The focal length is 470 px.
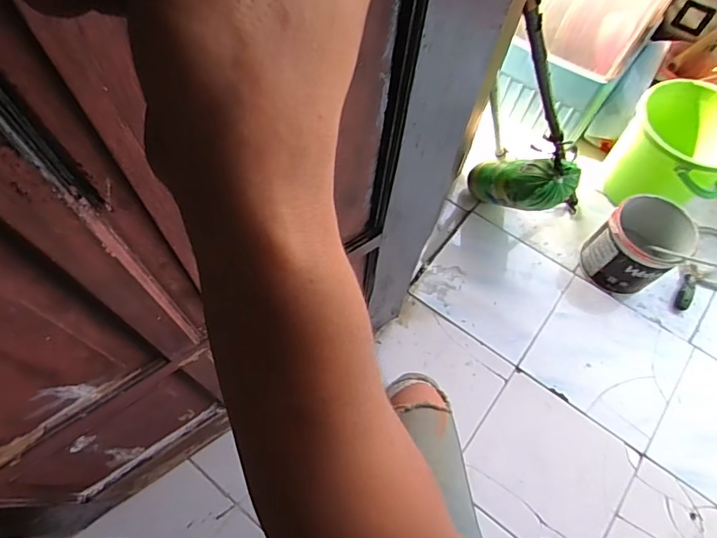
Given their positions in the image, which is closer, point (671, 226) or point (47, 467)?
point (47, 467)

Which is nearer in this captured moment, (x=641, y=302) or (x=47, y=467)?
(x=47, y=467)

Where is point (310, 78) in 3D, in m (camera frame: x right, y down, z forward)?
(-0.011, -0.044, 0.109)

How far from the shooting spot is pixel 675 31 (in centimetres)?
143.3

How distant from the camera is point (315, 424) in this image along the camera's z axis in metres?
0.16

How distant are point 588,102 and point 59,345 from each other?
133.0 cm

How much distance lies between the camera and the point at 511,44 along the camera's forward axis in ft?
3.40

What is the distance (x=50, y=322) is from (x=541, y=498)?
0.95m

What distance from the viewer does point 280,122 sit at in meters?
0.11

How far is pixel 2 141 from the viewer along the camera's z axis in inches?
8.96

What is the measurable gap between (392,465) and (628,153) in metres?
1.27

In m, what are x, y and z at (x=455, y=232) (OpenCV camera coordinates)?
(0.252, -0.096, 1.244)

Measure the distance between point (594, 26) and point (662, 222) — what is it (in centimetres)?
51.7

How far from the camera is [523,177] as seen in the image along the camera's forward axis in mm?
1043

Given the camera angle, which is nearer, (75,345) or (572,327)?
(75,345)

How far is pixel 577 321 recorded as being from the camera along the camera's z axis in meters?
1.13

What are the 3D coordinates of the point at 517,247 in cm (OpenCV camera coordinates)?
(42.9, -5.8, 129.9)

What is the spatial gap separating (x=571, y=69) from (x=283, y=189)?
1.37m

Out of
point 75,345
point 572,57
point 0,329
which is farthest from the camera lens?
point 572,57

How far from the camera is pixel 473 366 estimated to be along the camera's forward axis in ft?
3.49

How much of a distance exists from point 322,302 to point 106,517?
3.346 ft

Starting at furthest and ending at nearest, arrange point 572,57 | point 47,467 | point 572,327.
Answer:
point 572,57 > point 572,327 > point 47,467

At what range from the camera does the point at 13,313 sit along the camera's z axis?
1.088 ft
